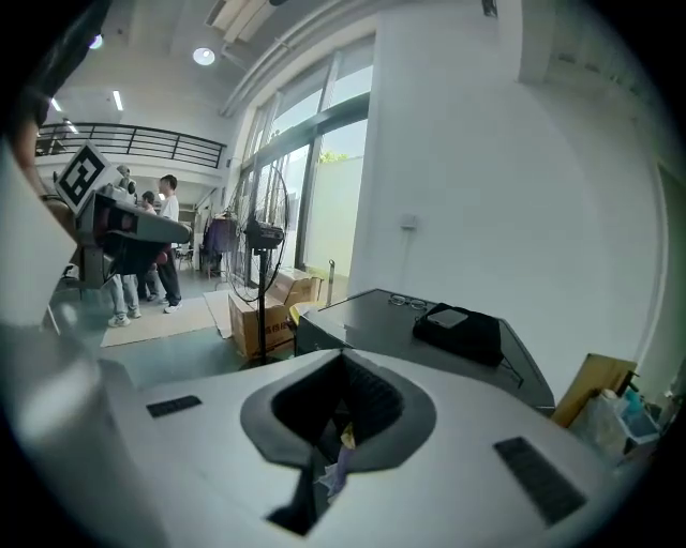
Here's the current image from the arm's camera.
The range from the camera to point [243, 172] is 2.98 m.
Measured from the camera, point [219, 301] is 2.09 m away.
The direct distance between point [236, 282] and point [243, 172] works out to 2.44 m.
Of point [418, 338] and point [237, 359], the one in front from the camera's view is point [418, 338].
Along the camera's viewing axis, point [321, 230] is 1.72 m out.
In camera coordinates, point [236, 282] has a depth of 3.07 m.
